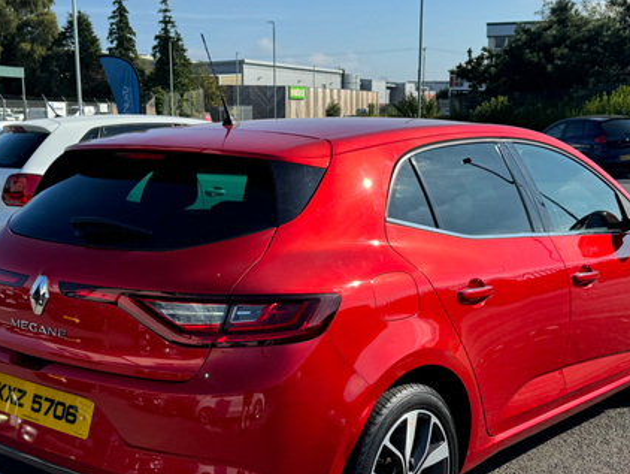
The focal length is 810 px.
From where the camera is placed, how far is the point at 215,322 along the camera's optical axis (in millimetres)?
2459

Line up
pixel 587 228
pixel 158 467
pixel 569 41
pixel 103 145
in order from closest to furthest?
pixel 158 467, pixel 103 145, pixel 587 228, pixel 569 41

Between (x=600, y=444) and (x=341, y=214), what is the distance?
233 cm

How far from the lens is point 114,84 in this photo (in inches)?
845

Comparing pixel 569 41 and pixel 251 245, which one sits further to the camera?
pixel 569 41

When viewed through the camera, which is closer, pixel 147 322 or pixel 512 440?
pixel 147 322

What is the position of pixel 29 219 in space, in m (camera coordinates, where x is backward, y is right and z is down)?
(-3.15, -1.12, -0.07)

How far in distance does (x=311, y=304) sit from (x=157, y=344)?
0.49 m

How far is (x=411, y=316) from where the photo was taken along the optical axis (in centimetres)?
281

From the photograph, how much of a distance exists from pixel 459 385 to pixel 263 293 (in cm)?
101

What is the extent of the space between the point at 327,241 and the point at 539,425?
157 cm

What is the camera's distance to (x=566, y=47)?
39325 millimetres

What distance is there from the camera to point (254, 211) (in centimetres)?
272

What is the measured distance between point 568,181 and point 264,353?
7.43ft

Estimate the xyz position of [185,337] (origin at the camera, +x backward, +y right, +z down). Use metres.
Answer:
(-2.47, -0.40, 0.31)

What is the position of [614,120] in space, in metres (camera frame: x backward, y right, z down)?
(-21.70, 7.83, -3.04)

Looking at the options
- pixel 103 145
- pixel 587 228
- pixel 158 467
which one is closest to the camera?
pixel 158 467

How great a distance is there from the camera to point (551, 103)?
3303cm

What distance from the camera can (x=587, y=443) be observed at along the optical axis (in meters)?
4.28

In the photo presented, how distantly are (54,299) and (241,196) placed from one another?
715 millimetres

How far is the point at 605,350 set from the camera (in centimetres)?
403

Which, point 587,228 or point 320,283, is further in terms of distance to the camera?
point 587,228

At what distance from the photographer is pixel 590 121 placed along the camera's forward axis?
71.2ft
